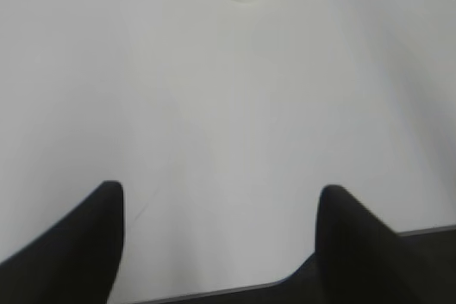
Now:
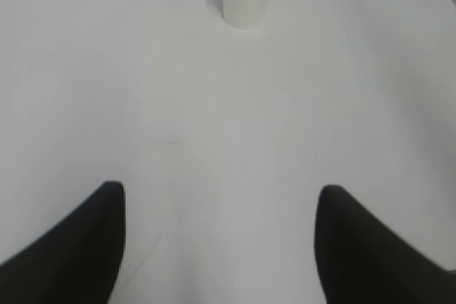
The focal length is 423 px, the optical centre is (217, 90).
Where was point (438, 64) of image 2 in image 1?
[427, 43]
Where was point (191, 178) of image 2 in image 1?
[188, 142]
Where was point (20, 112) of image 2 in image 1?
[25, 75]
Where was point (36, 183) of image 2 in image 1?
[42, 142]
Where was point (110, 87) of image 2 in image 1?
[112, 54]
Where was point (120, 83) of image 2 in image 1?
[121, 51]
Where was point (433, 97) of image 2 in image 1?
[420, 74]
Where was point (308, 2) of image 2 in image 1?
out of view
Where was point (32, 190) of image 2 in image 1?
[38, 148]
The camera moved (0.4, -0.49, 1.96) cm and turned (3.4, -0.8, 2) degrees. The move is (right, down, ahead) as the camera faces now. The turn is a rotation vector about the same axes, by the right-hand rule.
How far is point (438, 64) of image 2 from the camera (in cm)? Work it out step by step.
Same point in image 1: (427, 43)
Lens distortion: small
Corrected for the turn = (427, 43) rotated by (-3.4, 0.8, -2) degrees = (432, 61)
Shift in x = 432 - 438 = -6 px, too small to triangulate
Depth by eye ≈ 49.3 cm
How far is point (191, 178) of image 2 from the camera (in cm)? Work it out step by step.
Same point in image 1: (188, 142)
Lens distortion: small
Corrected for the turn = (188, 142) rotated by (-3.4, 0.8, -2) degrees = (196, 169)
Shift in y = 169 - 178 = -9 px, too small to triangulate
Depth by eye ≈ 38.6 cm
